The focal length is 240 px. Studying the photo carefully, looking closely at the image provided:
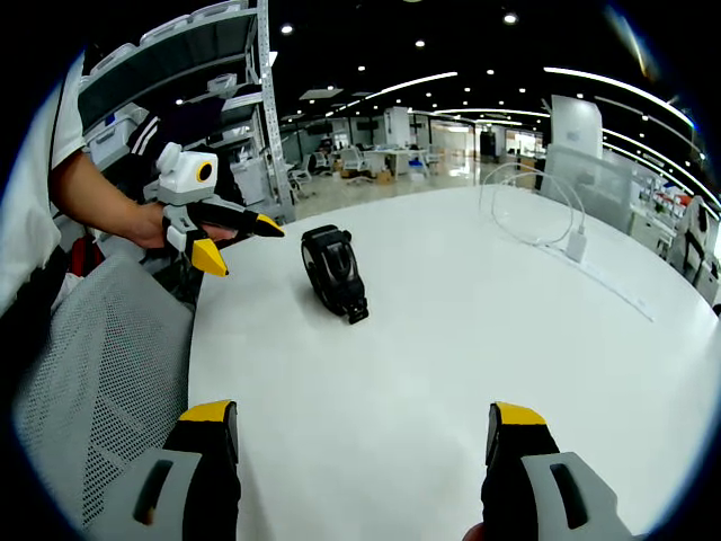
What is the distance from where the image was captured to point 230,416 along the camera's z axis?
85 mm

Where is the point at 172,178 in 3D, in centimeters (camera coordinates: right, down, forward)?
(-22.3, -12.6, 18.9)

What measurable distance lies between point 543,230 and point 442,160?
17.420 feet

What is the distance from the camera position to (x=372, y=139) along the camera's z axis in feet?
17.37

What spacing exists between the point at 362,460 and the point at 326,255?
0.19 m

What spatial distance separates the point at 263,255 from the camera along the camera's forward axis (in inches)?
17.55

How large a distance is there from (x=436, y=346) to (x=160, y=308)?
351 millimetres

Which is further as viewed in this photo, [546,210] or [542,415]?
[546,210]

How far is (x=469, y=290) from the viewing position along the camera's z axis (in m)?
0.27

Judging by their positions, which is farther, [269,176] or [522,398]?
[269,176]

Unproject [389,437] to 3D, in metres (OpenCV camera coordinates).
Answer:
(0.018, 0.107, 0.145)

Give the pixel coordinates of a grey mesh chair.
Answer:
(91, 384)

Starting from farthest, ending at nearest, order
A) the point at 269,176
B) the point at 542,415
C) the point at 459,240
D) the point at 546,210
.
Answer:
the point at 269,176 → the point at 546,210 → the point at 459,240 → the point at 542,415

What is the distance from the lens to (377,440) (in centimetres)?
14.4

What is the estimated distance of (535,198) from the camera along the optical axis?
24.89 inches

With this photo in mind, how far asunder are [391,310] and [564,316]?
21.7 centimetres

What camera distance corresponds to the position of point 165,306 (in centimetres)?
25.1

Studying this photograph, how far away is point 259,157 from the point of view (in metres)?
1.05
